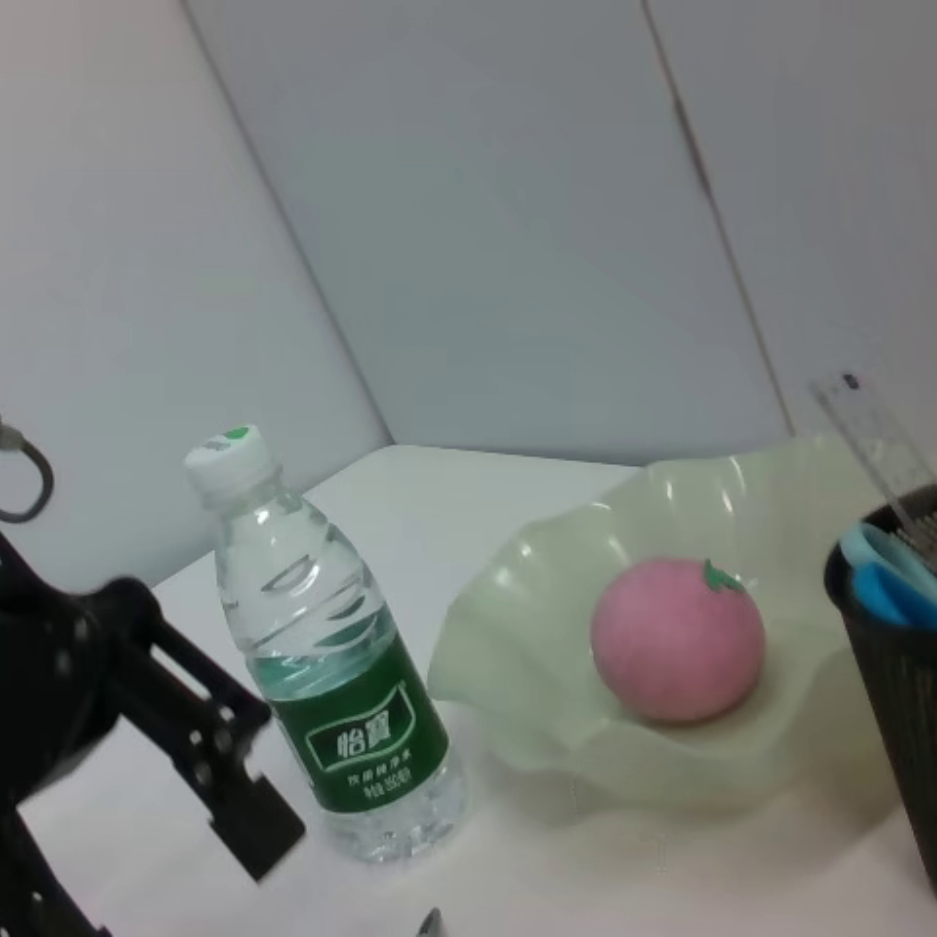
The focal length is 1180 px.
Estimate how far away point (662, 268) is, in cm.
61.8
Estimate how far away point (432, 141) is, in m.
0.716
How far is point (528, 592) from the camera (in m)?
0.526
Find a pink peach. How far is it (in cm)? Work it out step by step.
Position in the image: (676, 637)
Edge pixels: (590, 642), (764, 642)
Size in the image = 764 - 590 = 174 px
Actual size: about 6.3 cm
Depth = focal length * actual size / size in the image = 1180 * 6.3 / 174 = 42.7 cm
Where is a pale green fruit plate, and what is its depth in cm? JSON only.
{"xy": [555, 588], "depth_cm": 53.0}
